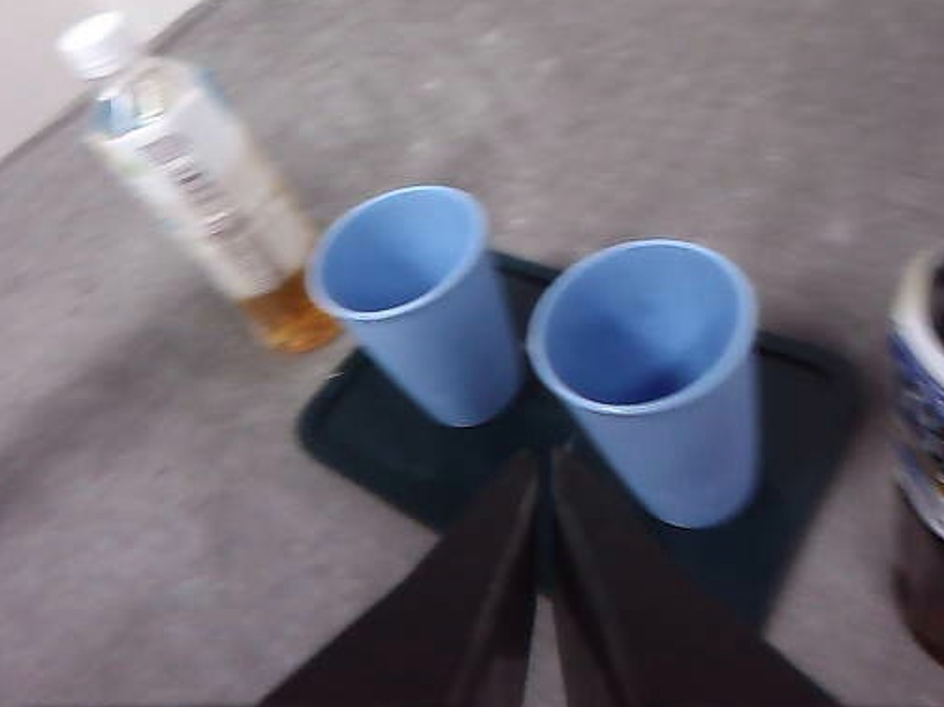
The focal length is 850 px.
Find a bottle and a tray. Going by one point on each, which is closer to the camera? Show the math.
Bottle: at (162, 132), depth ≈ 39.6 cm
Tray: at (363, 429), depth ≈ 45.7 cm
Comparison: 39.6 < 45.7
Answer: bottle
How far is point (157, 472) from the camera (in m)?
0.484
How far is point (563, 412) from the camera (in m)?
0.428
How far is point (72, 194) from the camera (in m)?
0.735
